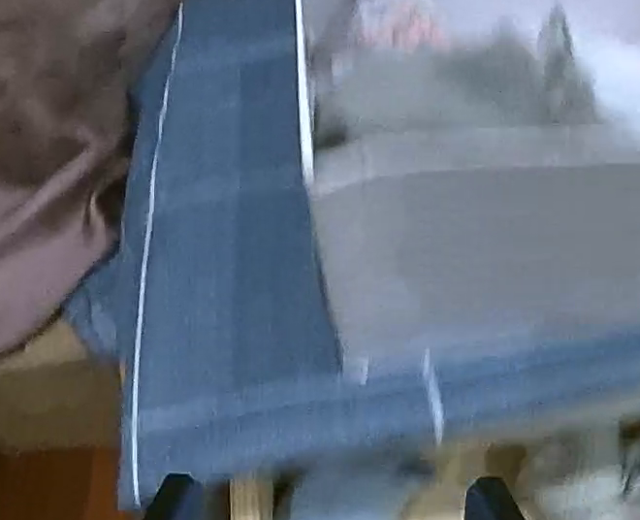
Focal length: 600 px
Prompt: How big is the depth gap between pixel x=590, y=438 and pixel x=547, y=232? No need to be exact. Write numbers in words.
Response: twelve centimetres

Prompt: How big is the depth gap between pixel x=179, y=20 and pixel x=465, y=184? No need to be exact. Write numbers in words.
Response: twenty-eight centimetres

Prompt: How big is the depth gap between pixel x=60, y=69 and pixel x=438, y=314? No need to be exact. Write numbers in words.
Response: twenty-six centimetres

Prompt: Find the depth of pixel x=550, y=247. No need to be exact. Write numbers in words.
Response: eighteen centimetres

Prompt: Between pixel x=179, y=20 and pixel x=547, y=232, what's the distance? No need to be exact. Write numbers in words.
Response: thirty-seven centimetres

